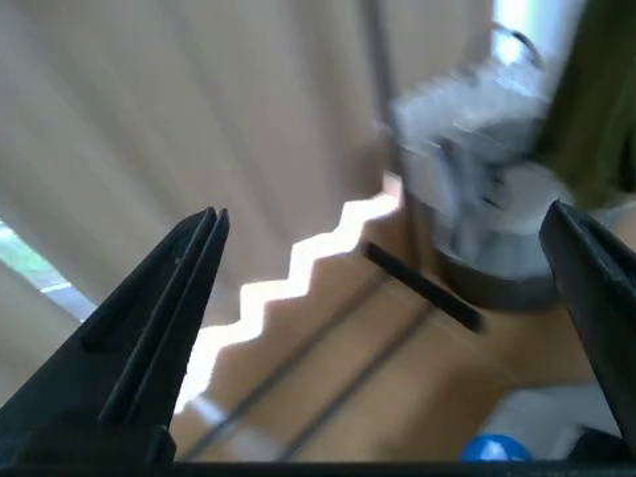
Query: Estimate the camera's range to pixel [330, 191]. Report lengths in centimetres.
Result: 113.9
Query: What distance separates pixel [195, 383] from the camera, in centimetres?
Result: 106.7
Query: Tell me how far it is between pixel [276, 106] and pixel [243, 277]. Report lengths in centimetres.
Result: 43.5
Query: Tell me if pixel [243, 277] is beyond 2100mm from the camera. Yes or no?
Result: no
